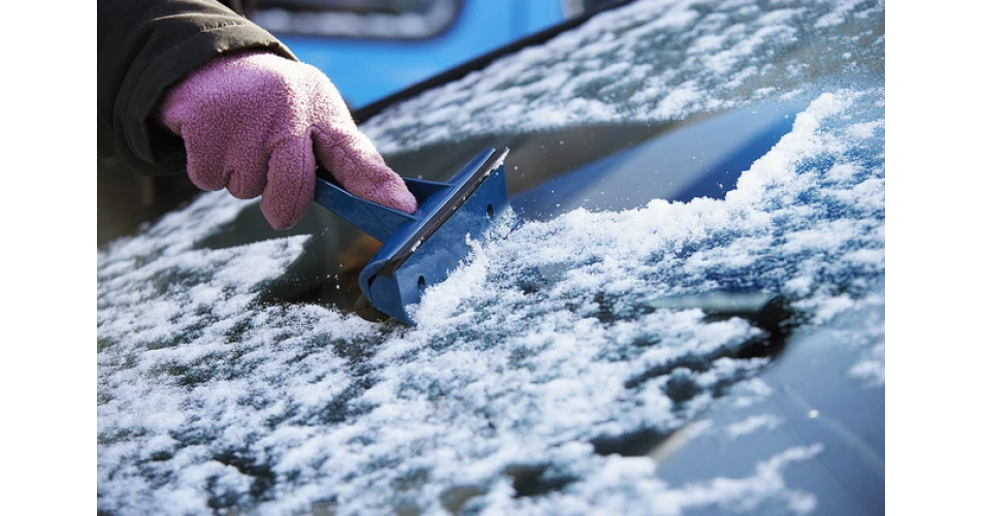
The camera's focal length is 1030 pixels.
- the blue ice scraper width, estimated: 10.1 cm
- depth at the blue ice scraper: 57.1 cm
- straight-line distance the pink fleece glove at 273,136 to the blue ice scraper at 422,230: 10.9 cm
